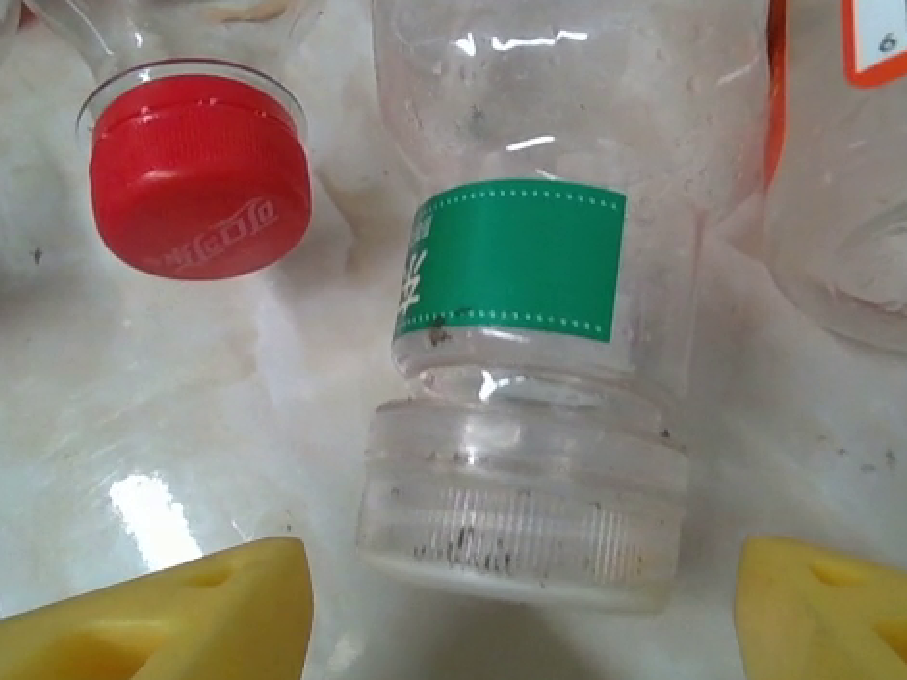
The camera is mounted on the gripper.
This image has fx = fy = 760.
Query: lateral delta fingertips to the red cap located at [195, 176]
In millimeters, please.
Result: Approximately 43 millimeters to the left.
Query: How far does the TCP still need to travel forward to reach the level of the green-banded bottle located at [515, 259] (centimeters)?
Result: I'd say 1.1 centimeters.
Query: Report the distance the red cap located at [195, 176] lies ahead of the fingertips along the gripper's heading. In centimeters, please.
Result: Roughly 2.7 centimeters.
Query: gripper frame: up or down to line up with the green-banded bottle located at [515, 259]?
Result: Go up.
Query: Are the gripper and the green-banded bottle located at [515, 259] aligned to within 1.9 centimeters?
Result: No.
